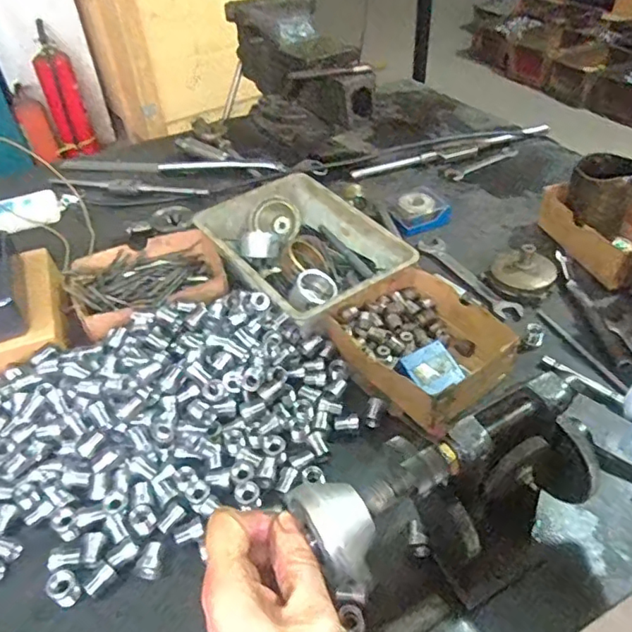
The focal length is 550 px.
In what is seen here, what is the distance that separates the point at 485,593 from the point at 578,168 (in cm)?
52.9

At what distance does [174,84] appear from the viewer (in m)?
2.102

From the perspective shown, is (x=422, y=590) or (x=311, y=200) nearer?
(x=422, y=590)

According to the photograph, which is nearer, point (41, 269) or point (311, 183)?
point (41, 269)

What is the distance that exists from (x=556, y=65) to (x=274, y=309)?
248.4 centimetres

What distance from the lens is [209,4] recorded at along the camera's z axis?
2.007 metres

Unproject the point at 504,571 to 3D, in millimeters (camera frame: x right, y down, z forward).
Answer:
(148, 201, 433)

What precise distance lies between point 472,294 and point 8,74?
2.044 m

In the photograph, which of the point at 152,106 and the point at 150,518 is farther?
the point at 152,106

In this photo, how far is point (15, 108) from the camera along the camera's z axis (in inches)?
81.28

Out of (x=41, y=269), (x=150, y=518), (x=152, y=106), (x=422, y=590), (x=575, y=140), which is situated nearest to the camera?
(x=422, y=590)

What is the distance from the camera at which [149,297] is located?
0.661 metres

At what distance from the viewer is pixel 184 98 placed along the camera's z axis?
2150 millimetres

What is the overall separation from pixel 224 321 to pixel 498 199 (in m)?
0.478

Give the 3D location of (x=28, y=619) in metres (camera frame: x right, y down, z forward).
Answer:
(-0.220, 0.233, 0.423)

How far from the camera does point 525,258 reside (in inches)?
26.15

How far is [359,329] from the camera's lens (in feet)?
1.967

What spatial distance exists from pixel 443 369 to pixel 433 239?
260mm

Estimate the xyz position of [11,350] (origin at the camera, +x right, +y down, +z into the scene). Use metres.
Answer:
(-0.316, 0.036, 0.574)

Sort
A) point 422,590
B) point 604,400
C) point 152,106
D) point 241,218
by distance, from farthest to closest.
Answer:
point 152,106, point 241,218, point 604,400, point 422,590

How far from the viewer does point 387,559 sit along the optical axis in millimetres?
430

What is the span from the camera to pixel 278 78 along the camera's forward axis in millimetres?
1007

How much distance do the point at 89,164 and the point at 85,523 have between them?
703mm
